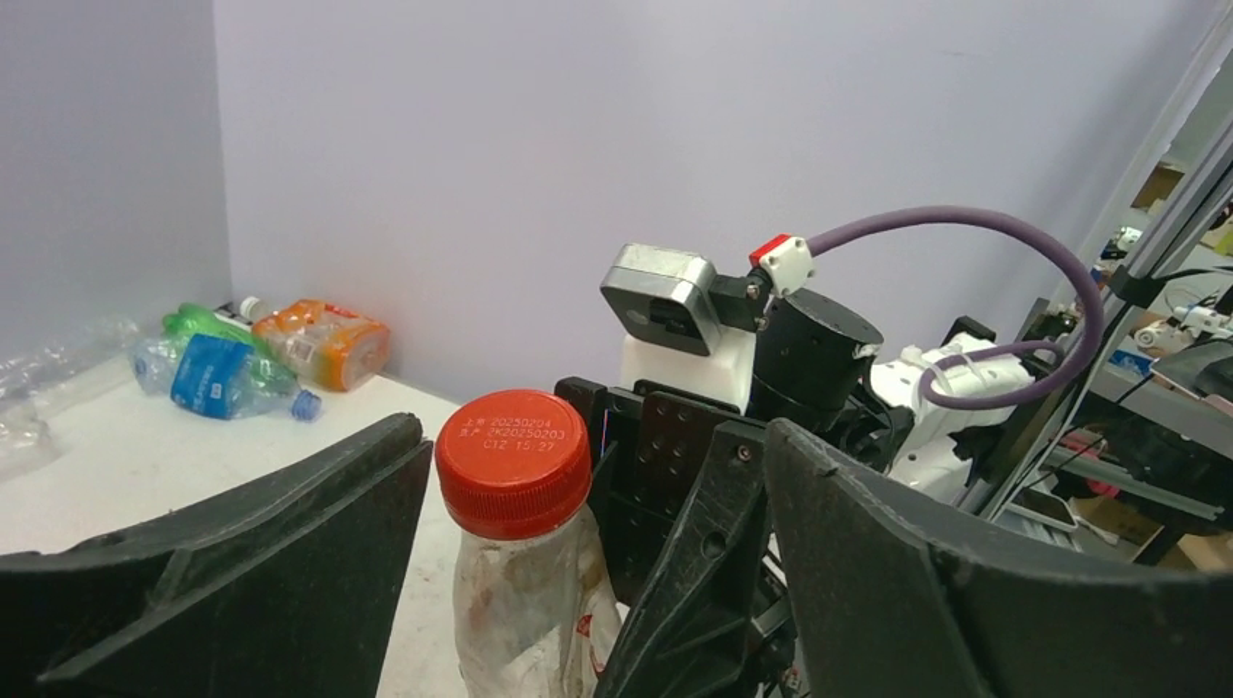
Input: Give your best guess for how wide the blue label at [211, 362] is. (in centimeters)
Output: 5.9
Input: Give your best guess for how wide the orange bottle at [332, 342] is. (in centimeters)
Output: 15.9
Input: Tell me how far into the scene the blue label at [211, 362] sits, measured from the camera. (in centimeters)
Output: 70.8
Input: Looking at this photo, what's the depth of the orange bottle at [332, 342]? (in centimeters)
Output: 78.4
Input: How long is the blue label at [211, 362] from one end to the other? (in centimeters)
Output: 8.6
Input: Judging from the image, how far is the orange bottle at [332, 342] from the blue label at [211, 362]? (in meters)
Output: 0.132
